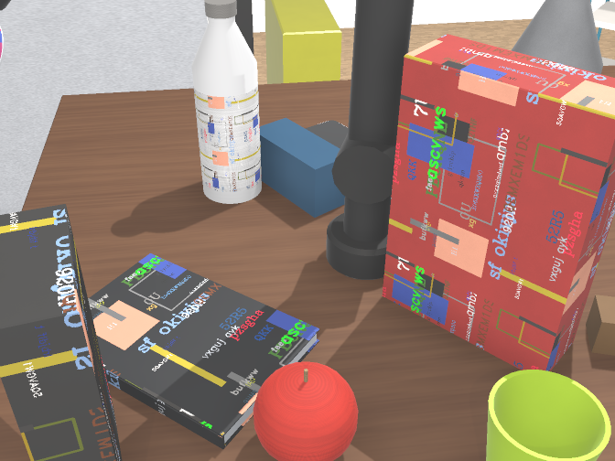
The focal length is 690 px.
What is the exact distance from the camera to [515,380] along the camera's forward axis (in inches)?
17.06

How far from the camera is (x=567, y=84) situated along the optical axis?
0.443 metres

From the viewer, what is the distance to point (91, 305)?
582 millimetres

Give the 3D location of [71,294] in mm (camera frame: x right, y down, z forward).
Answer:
(-115, 32, 334)

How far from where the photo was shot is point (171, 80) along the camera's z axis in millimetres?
1936

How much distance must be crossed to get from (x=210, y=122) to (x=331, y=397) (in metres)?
0.344

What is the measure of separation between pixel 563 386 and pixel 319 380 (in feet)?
0.501

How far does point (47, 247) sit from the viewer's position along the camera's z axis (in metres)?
0.365

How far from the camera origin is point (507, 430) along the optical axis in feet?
1.485

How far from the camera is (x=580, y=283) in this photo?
1.638 ft

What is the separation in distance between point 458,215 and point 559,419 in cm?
16.0

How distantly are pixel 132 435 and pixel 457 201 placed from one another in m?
0.291

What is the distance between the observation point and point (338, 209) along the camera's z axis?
0.730m

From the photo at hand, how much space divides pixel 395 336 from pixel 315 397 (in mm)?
154

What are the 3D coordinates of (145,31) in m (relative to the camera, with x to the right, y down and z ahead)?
(-0.436, -0.538, 1.847)

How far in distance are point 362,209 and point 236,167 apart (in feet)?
0.559

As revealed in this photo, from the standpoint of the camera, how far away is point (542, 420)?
17.67 inches

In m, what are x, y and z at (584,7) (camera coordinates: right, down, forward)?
(0.217, -0.175, 0.542)
